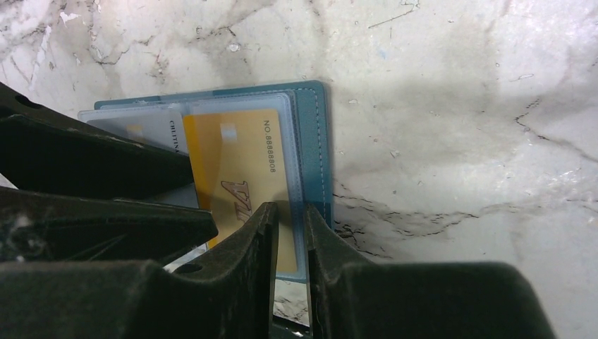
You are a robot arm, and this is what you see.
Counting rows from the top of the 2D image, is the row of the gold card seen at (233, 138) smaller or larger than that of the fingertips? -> Smaller
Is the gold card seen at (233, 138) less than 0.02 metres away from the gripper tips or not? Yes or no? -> No
